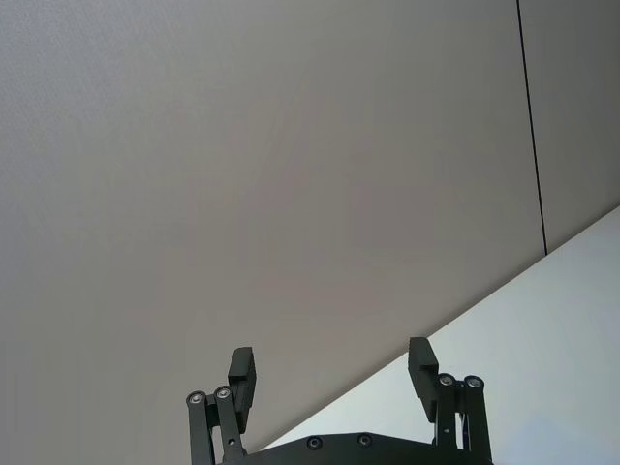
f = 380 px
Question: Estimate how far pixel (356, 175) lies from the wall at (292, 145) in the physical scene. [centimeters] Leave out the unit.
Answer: 7.8

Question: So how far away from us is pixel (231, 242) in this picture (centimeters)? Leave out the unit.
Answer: 34.7

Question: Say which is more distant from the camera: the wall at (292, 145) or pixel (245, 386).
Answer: wall at (292, 145)

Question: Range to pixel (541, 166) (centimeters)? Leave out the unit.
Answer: 52.6

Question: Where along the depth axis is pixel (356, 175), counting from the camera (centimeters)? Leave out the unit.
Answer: 39.5

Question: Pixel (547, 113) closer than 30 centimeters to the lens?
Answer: No.

